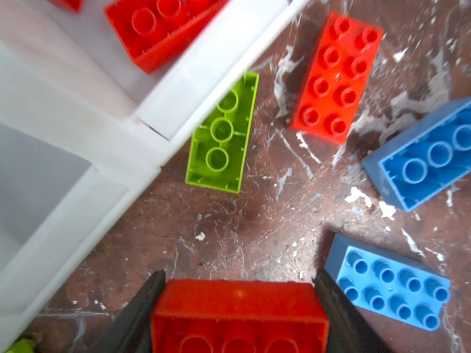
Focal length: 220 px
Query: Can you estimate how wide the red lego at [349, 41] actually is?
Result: Approx. 33 mm
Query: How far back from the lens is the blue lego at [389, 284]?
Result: Approx. 123 mm
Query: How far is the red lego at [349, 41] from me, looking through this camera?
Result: Approx. 121 mm
